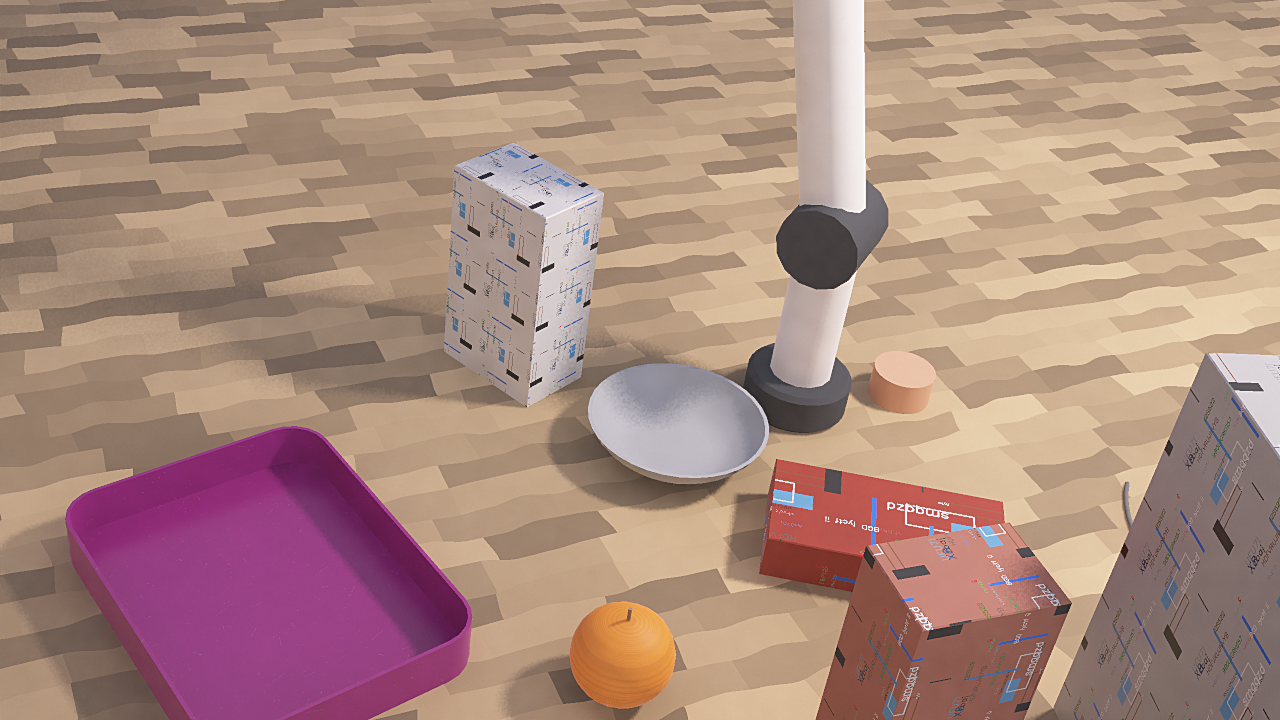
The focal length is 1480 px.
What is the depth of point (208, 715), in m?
0.890
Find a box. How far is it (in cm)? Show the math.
Position in the image: (520, 271)
Edges: (502, 390), (532, 153)
Size in the image = sqrt((532 - 502)**2 + (390 - 153)**2) = 239 px
True size ~ 18.9 cm
Distance from the camera = focal length * true size / size in the image = 1480 * 18.9 / 239 = 117.0 cm
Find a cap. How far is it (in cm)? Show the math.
Position in the image: (901, 382)
Edges: (872, 373), (931, 391)
Size in the image = sqrt((931 - 872)**2 + (391 - 373)**2) = 62 px
True size ~ 5.1 cm
Distance from the camera = focal length * true size / size in the image = 1480 * 5.1 / 62 = 121.7 cm
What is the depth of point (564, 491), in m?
1.098
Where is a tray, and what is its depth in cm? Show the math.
Position in the image: (267, 585)
Edges: (120, 641), (416, 542)
Size in the image = sqrt((416 - 120)**2 + (641 - 542)**2) = 312 px
True size ~ 19.4 cm
Distance from the camera = focal length * true size / size in the image = 1480 * 19.4 / 312 = 92.0 cm
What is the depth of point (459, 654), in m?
0.931
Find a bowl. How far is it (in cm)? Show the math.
Position in the image: (678, 423)
Edges: (591, 423), (767, 423)
Size in the image = 767 - 591 = 176 px
True size ~ 13.7 cm
Distance from the camera = focal length * true size / size in the image = 1480 * 13.7 / 176 = 115.2 cm
